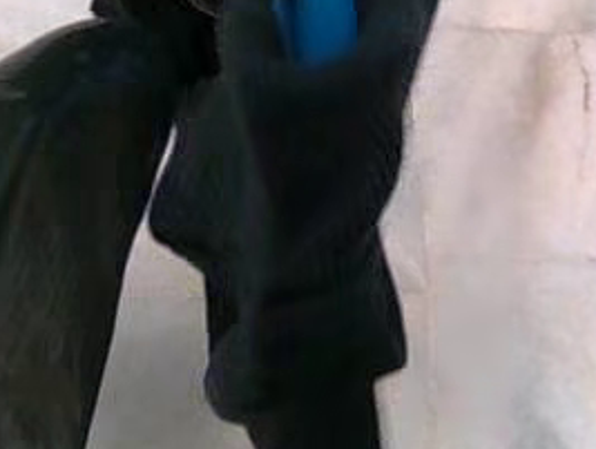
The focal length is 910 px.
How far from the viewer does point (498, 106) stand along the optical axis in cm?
96.8

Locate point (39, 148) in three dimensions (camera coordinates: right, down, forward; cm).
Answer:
(-1.9, -0.6, 7.0)

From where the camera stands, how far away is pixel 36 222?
0.226 ft

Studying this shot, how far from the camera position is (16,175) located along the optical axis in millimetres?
67

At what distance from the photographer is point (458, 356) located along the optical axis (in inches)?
34.88

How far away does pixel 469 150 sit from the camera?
3.118 ft

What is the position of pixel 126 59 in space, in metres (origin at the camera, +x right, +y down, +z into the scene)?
(-0.016, -0.016, 0.086)

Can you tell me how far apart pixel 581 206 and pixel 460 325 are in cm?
18.1

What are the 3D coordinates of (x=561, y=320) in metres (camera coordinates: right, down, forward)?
(0.259, 0.094, 0.893)

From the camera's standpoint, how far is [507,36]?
99.8cm

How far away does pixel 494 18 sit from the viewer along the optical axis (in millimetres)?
1005

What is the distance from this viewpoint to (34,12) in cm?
97.1

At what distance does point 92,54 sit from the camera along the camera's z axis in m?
0.08
